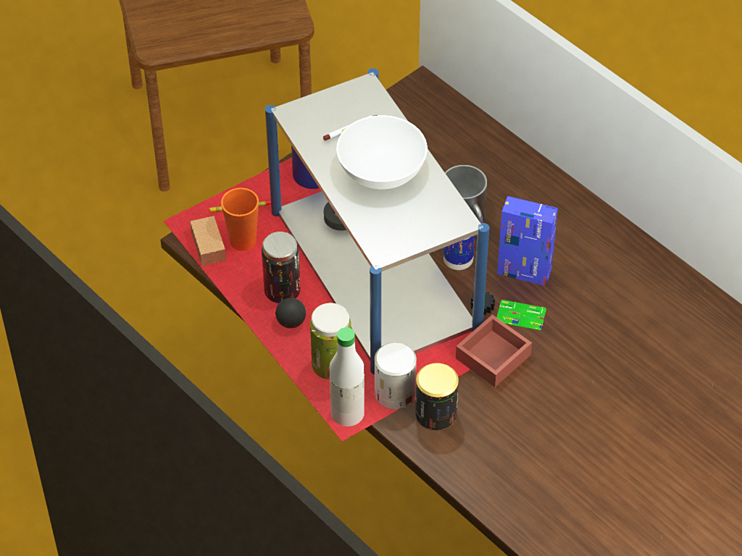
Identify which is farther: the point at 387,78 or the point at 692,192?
the point at 387,78

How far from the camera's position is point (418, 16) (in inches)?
217.60

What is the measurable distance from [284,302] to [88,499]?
58.6 cm

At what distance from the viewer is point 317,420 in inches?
183.65

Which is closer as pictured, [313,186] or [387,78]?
[313,186]

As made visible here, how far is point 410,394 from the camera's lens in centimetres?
357.9

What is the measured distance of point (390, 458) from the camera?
4597mm

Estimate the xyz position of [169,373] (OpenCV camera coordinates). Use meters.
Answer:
(-0.319, 0.151, 3.163)

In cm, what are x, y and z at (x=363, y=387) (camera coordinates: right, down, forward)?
(-1.3, 19.3, 352.4)

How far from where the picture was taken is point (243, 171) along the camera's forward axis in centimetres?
516.2

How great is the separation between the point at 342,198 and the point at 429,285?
1.053 ft

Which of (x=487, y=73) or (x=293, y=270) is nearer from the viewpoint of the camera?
(x=293, y=270)

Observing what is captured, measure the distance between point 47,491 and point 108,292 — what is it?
35.93 inches

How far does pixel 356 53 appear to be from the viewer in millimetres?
5434

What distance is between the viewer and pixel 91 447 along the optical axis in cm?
368.5

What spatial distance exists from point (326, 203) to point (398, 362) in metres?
0.47

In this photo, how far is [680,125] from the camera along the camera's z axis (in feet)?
11.85
